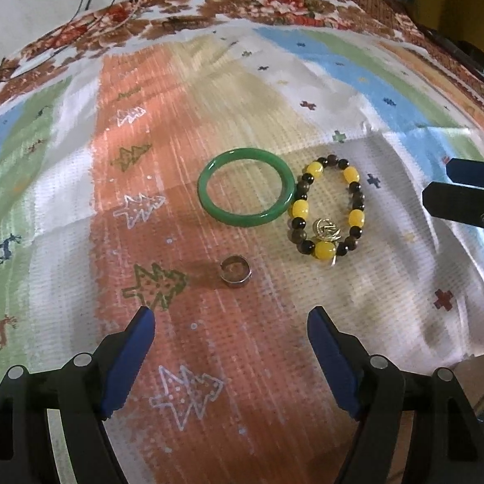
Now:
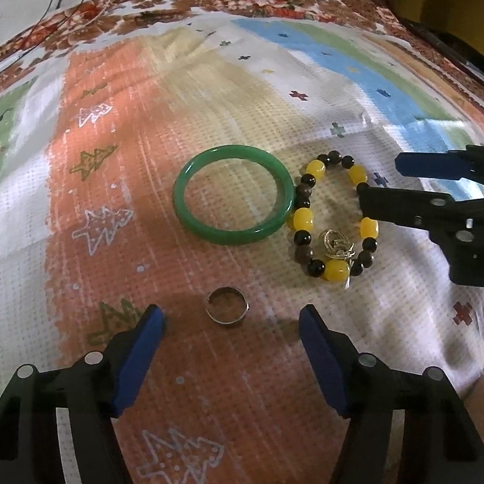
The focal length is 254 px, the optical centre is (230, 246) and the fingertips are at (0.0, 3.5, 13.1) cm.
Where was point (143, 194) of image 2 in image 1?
[174, 185]
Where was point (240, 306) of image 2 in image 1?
[246, 272]
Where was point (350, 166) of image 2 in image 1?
[345, 167]
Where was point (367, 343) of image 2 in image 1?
[347, 311]
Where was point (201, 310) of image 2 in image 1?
[215, 273]
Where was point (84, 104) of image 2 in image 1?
[121, 106]
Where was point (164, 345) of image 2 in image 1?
[183, 299]
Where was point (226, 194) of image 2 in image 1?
[240, 187]
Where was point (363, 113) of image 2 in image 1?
[364, 121]
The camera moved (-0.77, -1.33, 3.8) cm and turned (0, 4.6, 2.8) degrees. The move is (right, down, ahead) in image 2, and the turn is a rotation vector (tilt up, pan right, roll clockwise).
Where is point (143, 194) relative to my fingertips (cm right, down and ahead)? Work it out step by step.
Match in image 1: (174, 185)
Lens distortion: small
Corrected for the turn = (174, 185) rotated by (0, -4.6, -2.8) degrees = (149, 187)
Shift in y = 187 - 194 = -7 px, too small to triangulate
Depth by eye ≈ 15.3 cm
Right of the camera ≈ -5.5 cm
Down from the camera ≈ -3.3 cm
Offset = (right, down, depth) - fingertips = (-5.5, -3.3, 15.3) - (0.0, 3.5, 13.1) = (-5.5, -6.8, 2.2) cm
Between the fingers? no
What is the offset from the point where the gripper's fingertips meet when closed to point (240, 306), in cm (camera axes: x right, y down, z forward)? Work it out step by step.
Match in image 1: (246, 272)
Lens distortion: small
Corrected for the turn = (246, 272) rotated by (0, -4.6, -2.8) degrees = (227, 272)
Shift in y = 272 - 306 = -34 px
Pixels from centre = 272 - 246 = 26 px
Depth = (focal length · move down - pixels from centre · move ahead) / shift = (254 · (-1.33) - 26 · 3.8) / (-34) = (-337.82 - 98.8) / (-34) = -436.62 / (-34) = 12.8 cm
Right of the camera = (x - centre x) · depth / focal length = (240 - 230) · 12.8 / 254 = 0.5 cm
Down from the camera = (y - centre y) · depth / focal length = (306 - 246) · 12.8 / 254 = 3.0 cm
Offset = (right, down, depth) - fingertips = (0.5, 3.0, 12.8) - (0.0, 3.5, 13.1) = (0.5, -0.5, -0.3) cm
Between the fingers? yes
